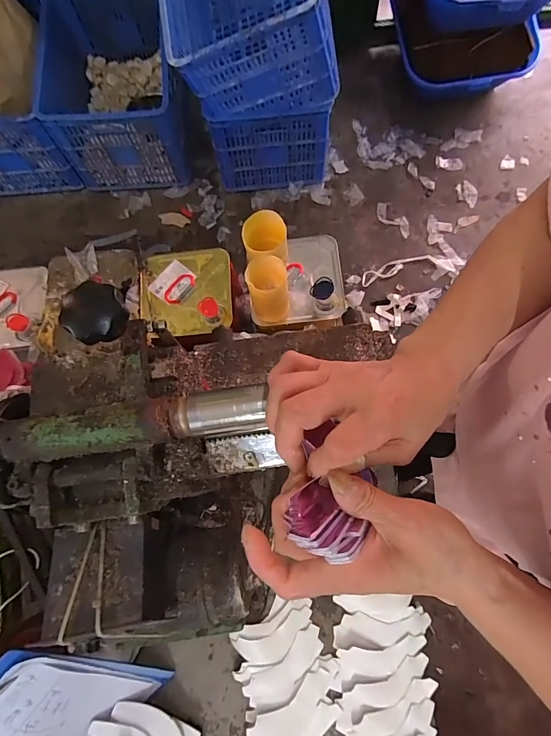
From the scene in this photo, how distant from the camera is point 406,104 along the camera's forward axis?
156.9cm

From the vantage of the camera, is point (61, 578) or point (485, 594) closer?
point (485, 594)

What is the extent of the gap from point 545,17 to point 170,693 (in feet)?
8.720

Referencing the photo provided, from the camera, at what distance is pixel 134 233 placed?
1.464 metres

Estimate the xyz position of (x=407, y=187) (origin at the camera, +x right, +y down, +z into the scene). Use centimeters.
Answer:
(52.8, -70.0, 150.2)

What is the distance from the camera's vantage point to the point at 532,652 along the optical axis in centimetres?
19.8

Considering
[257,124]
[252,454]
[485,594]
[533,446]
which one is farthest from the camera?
[257,124]

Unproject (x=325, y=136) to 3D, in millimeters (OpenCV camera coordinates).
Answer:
(180, -786, 1346)

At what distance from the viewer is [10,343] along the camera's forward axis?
1061 mm

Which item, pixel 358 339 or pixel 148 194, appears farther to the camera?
pixel 148 194

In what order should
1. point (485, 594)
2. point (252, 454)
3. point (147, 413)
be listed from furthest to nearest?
point (252, 454)
point (147, 413)
point (485, 594)

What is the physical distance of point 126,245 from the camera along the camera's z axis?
4.788ft

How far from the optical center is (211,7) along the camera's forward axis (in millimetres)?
1342

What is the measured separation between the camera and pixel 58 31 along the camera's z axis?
4.935 feet

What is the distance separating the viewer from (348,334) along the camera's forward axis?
353 mm

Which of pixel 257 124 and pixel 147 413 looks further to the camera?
pixel 257 124

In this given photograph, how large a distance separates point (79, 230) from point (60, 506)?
4.973ft

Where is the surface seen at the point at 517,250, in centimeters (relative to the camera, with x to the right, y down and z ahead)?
(17.2, -8.1, 26.1)

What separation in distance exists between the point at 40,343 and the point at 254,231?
578 millimetres

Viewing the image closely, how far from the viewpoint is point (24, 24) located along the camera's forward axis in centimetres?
140.0

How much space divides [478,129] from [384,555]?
192.7 centimetres

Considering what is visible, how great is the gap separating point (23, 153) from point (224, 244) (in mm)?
730

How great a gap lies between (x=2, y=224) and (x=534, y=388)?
6.181ft
